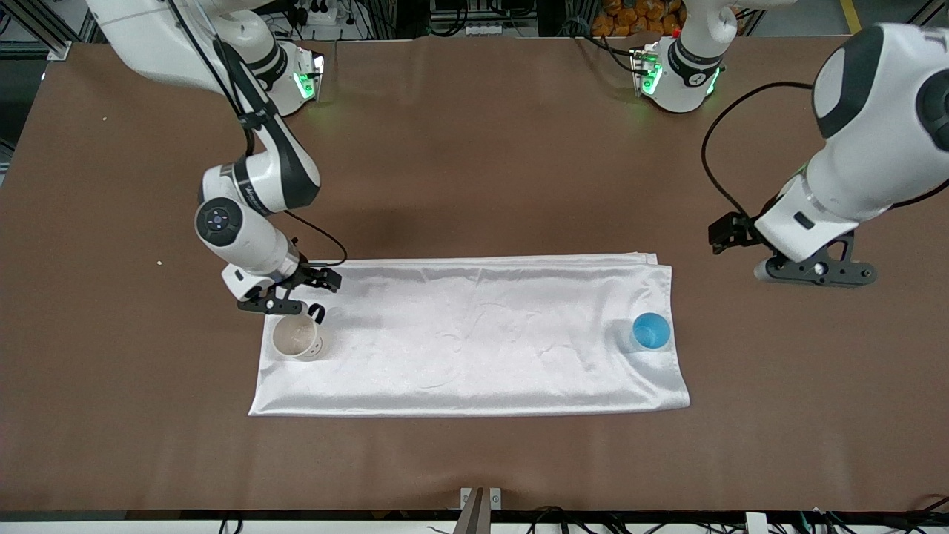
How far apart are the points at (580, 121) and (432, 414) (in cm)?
80.4
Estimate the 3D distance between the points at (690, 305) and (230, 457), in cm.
102.2
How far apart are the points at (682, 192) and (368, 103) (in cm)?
82.6
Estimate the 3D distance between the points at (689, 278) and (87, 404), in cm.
133.2
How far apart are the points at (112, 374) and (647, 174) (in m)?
1.298
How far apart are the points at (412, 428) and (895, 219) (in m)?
1.208
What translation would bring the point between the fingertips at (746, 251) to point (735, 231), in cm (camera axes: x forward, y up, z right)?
-9.5, 2.2, -6.7
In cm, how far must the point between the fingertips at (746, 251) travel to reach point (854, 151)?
29.1
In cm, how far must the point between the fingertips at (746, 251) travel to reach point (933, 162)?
32.9
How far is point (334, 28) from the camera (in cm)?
226.6
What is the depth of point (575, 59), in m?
1.315
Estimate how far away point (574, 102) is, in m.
1.275
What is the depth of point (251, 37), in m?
1.063
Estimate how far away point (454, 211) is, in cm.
116.7
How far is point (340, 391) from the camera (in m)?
1.029
